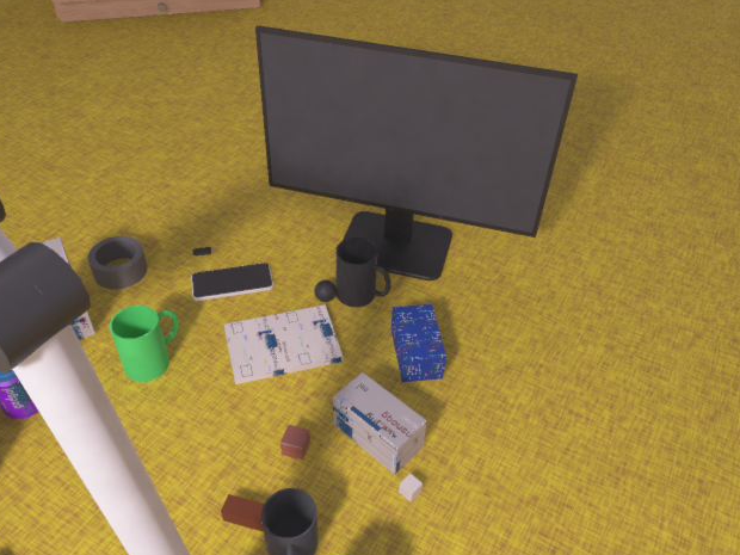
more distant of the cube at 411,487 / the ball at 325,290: The ball
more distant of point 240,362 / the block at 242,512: Point 240,362
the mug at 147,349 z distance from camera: 113 cm
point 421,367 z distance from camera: 117 cm
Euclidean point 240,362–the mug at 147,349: 16 cm
